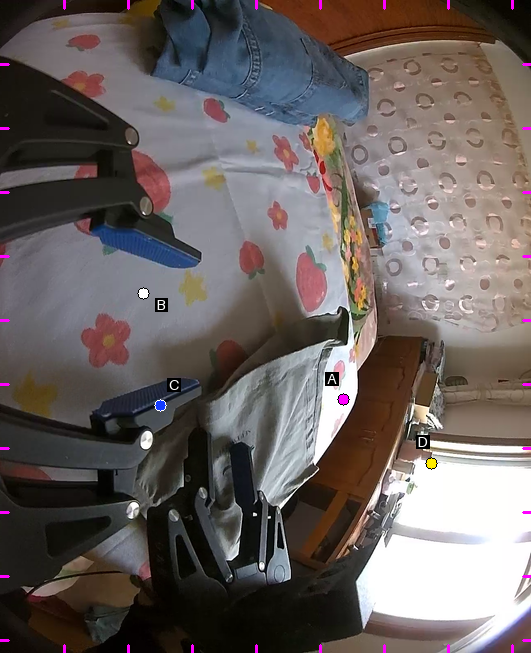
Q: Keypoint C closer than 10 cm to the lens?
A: Yep.
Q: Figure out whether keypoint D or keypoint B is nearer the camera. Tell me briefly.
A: The closer one is keypoint B.
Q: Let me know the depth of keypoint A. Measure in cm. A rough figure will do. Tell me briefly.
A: The camera is 41 cm from keypoint A.
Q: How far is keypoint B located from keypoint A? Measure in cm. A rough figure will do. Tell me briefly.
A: Looks like 38 cm.
